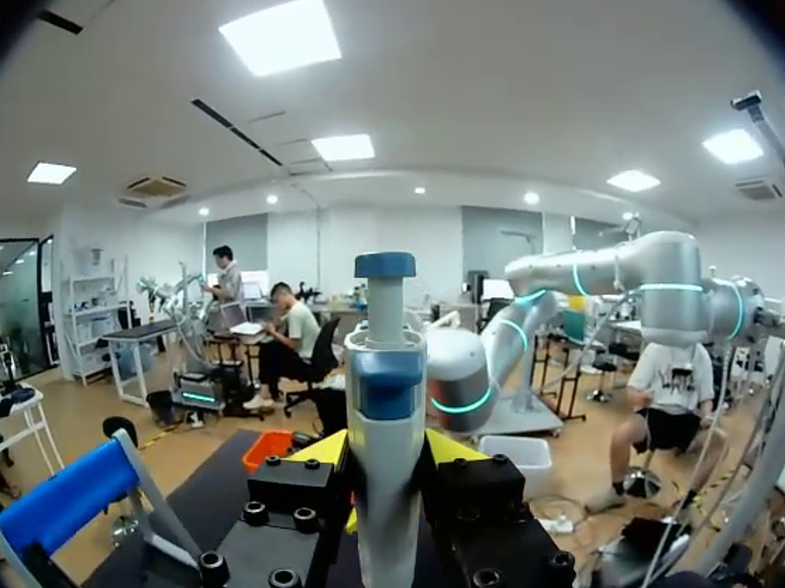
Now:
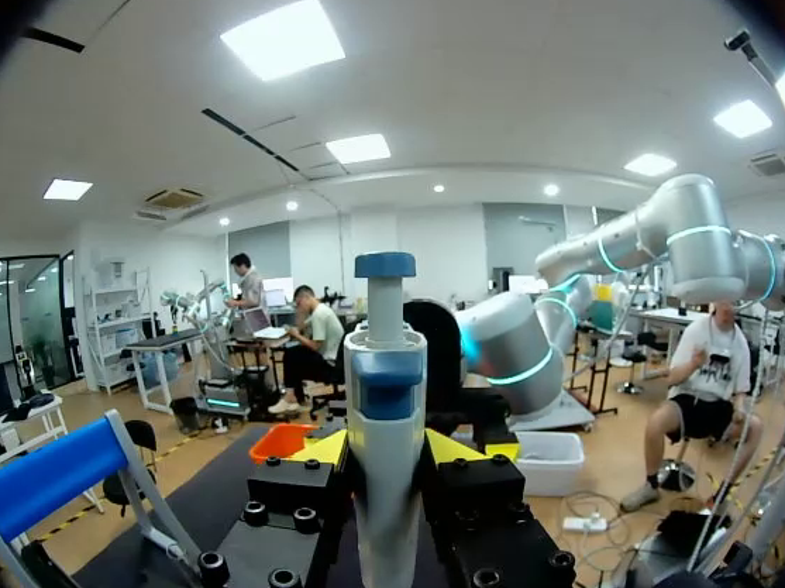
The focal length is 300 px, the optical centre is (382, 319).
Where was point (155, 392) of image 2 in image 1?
[131, 384]
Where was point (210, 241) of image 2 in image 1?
[188, 231]
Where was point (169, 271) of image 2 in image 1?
[147, 260]
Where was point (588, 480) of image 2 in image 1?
[555, 484]
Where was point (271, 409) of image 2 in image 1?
[246, 405]
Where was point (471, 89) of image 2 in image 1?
[462, 98]
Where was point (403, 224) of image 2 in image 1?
[382, 223]
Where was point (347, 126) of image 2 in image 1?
[335, 124]
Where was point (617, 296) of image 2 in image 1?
[591, 306]
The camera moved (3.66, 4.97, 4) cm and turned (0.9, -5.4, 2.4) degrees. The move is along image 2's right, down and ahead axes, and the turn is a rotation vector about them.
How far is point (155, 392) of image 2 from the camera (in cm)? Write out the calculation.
Same point in image 1: (131, 384)
Lens distortion: too large to triangulate
Depth by eye: about 297.7 cm
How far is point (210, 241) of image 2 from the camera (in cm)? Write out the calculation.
Same point in image 1: (188, 231)
Lens distortion: too large to triangulate
Depth by eye: about 550.2 cm
